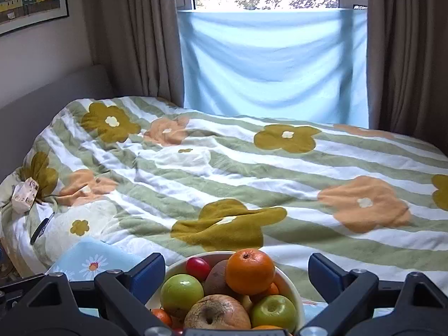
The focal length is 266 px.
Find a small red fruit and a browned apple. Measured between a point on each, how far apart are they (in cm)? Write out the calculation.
Small red fruit: at (198, 266), depth ≈ 33.1 cm
Browned apple: at (217, 312), depth ≈ 24.9 cm
Difference across the image ≈ 3.9 cm
Depth difference = 33.1 − 24.9 = 8.2 cm
Distance = √(difference across the image² + depth difference²) = √(3.9² + 8.2²) = 9.1 cm
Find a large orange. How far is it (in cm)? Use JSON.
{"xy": [249, 271], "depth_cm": 28.4}
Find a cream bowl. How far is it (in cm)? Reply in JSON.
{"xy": [294, 288], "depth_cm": 29.6}
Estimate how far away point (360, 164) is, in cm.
87.6
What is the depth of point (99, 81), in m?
1.437
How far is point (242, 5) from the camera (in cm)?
122.6
